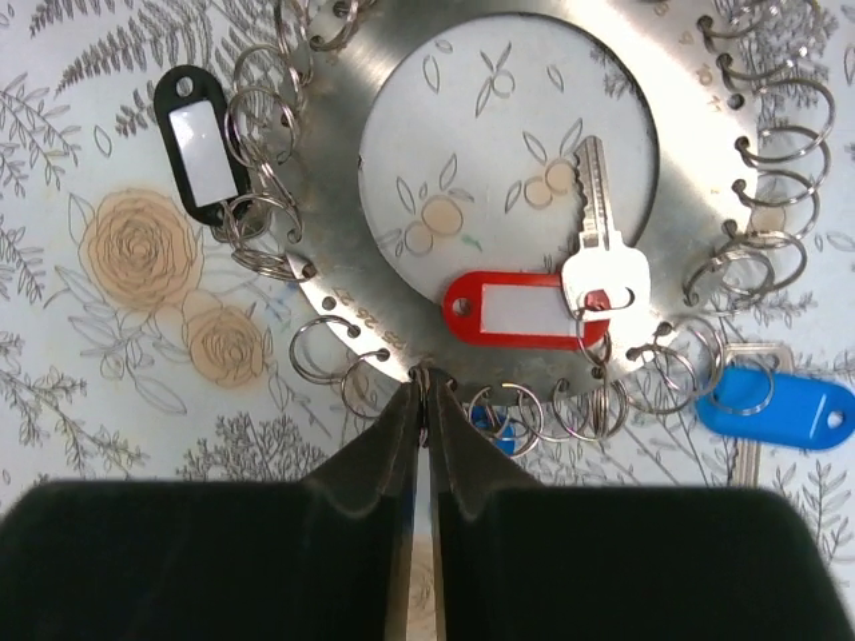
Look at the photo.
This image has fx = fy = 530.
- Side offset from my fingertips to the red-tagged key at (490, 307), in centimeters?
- right 2.0 centimeters
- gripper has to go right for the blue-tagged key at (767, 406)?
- yes
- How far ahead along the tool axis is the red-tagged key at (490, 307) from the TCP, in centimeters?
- around 2.4 centimeters
